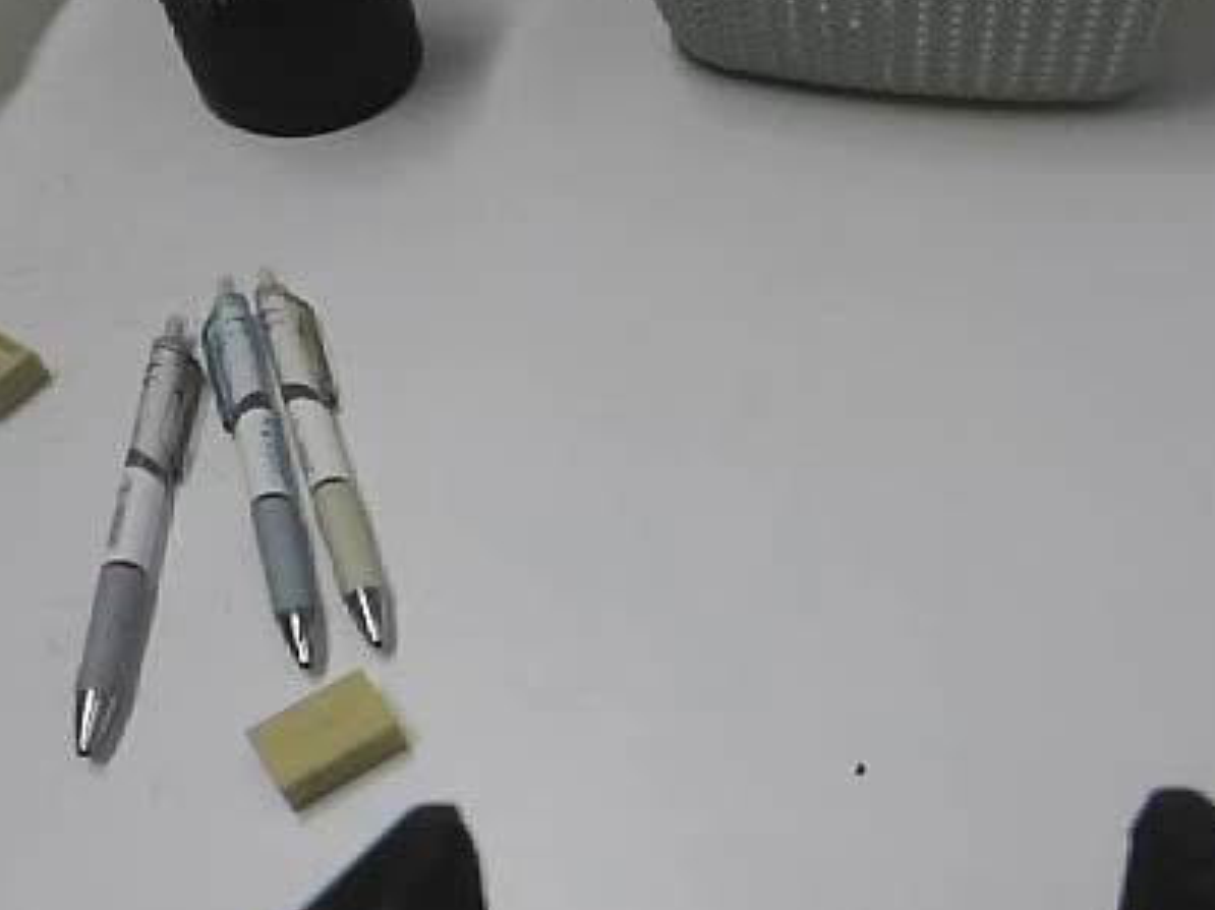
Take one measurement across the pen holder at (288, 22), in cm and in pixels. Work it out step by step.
Actual size ~ 7.2 cm
Edges: (175, 33), (419, 33)
Size in the image = 419 - 175 = 244 px
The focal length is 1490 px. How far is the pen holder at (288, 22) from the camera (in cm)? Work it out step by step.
Depth = focal length * actual size / size in the image = 1490 * 7.2 / 244 = 44.0 cm
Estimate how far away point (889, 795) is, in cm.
34.7
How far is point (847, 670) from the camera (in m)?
0.365
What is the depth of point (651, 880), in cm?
33.6
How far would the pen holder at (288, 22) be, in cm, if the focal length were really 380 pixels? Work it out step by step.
Depth = focal length * actual size / size in the image = 380 * 7.2 / 244 = 11.2 cm
